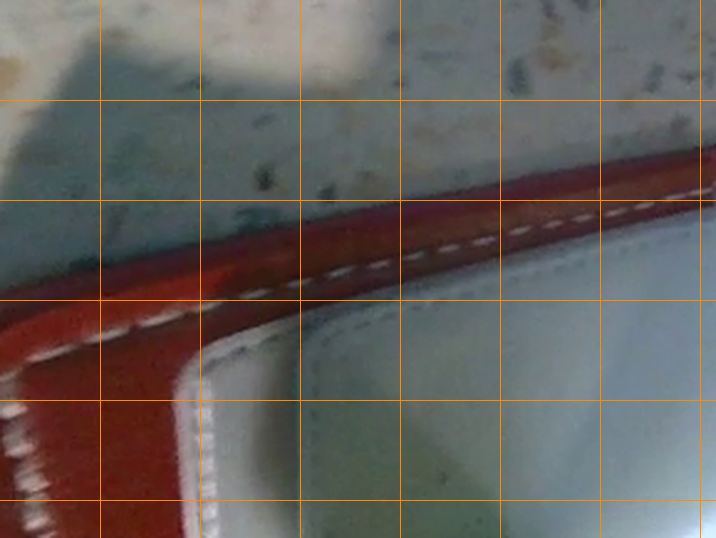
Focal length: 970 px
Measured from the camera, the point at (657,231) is 3 in away.
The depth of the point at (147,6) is 2 in.
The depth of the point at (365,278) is 3 in.
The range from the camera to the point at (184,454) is 3 in.
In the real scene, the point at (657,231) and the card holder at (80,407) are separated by 2 in, point to point.
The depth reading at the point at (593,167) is 3 in.
